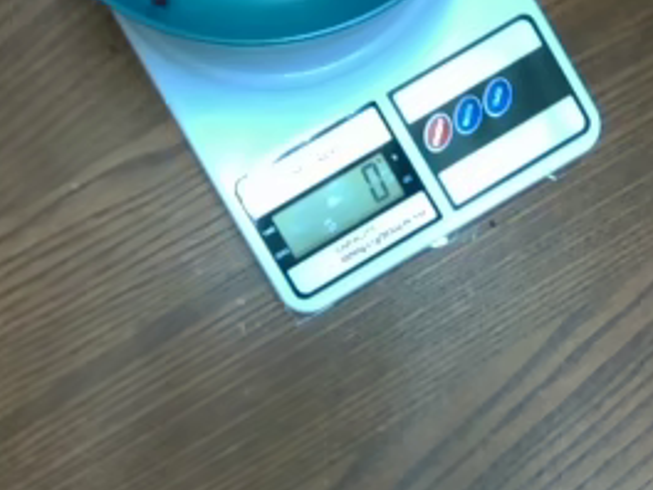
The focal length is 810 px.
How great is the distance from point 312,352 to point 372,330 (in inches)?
1.07

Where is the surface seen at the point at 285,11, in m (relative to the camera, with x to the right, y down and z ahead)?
(-0.017, -0.095, 0.325)

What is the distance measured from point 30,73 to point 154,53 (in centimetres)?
6.3

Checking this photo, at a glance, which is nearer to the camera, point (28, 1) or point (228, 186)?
point (228, 186)

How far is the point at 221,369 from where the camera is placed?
0.344 metres

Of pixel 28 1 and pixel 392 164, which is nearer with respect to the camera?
pixel 392 164

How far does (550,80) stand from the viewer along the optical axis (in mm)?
332

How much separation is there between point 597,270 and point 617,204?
3.0 cm

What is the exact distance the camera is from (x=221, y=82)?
0.331 metres

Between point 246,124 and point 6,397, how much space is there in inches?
6.12

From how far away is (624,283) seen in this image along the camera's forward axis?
34.5cm

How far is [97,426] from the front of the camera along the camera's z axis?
0.343 metres

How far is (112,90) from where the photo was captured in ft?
1.157

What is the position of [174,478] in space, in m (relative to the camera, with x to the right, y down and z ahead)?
(-0.064, 0.099, 0.341)

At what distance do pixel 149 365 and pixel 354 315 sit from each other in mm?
90

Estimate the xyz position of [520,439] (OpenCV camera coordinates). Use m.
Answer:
(0.082, 0.082, 0.342)

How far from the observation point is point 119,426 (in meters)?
0.343

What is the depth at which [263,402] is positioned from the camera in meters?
0.343

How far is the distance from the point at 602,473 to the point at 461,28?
19.6cm

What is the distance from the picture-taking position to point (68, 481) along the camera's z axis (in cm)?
34.2
